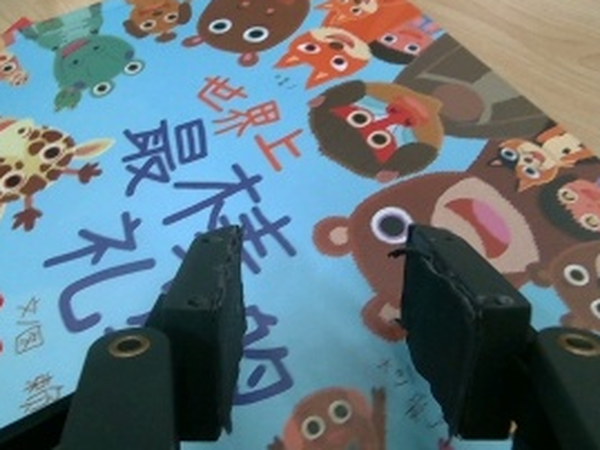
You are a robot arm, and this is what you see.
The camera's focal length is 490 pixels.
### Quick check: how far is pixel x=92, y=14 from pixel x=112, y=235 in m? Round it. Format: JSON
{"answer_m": 0.12}

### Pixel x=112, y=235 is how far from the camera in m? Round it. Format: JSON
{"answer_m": 0.14}

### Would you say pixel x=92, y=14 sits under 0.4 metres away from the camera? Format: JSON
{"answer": true}

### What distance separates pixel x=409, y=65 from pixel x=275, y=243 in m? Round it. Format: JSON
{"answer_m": 0.08}

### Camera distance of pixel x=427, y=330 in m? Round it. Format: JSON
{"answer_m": 0.09}

